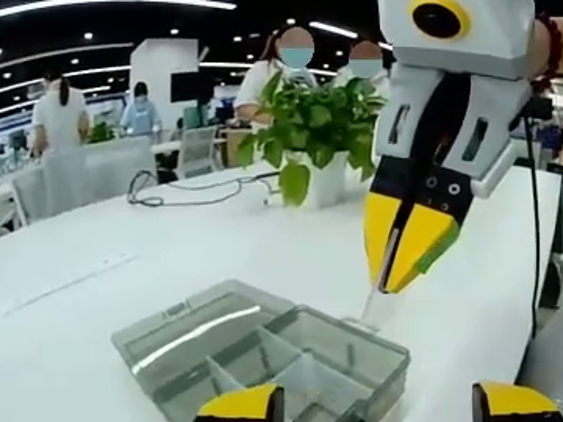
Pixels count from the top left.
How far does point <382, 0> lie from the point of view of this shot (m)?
approx. 0.132 meters
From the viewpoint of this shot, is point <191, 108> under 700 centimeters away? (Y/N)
Y
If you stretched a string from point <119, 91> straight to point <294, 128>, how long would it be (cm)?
approx. 623.0 centimeters
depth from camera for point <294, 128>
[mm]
approx. 707 millimeters
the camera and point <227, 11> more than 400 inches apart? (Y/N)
N
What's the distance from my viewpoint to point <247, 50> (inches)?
approx. 226.3 inches
